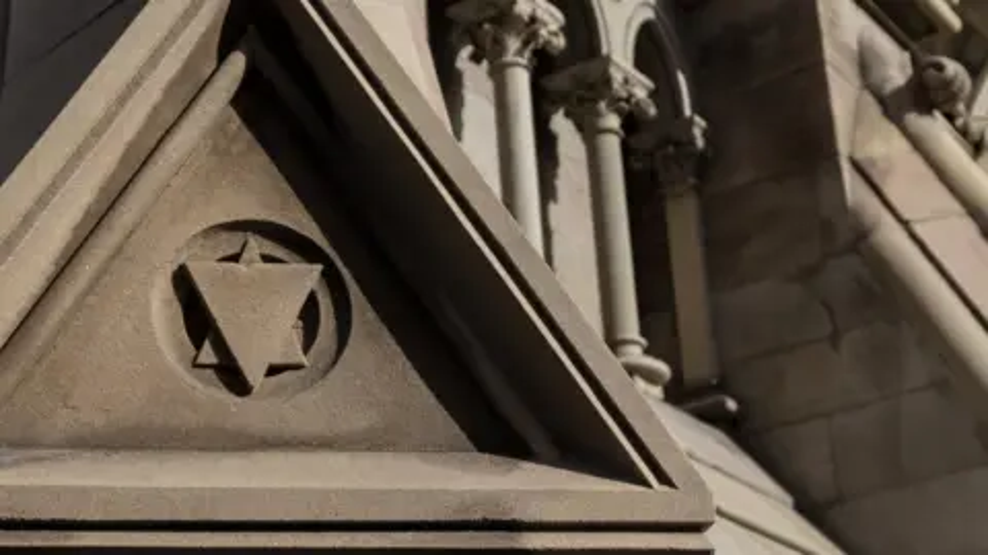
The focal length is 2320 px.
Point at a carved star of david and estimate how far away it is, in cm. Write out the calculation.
Location: (252, 313)
Edge pixels: (252, 237), (252, 391)
Size in the image = 391 − 237 = 154 px
True size ≈ 32.4 cm
Depth = focal length × true size / size in the image = 2320 × 32.4 / 154 = 488.1 cm
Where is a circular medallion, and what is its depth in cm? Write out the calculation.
Location: (254, 309)
Edge pixels: (155, 292), (348, 327)
Size in the image = √((348 − 155)² + (327 − 292)²) = 196 px
True size ≈ 41.3 cm
Depth = focal length × true size / size in the image = 2320 × 41.3 / 196 = 488.9 cm
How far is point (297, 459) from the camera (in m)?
4.779
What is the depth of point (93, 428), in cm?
477.7
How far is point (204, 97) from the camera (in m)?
4.963
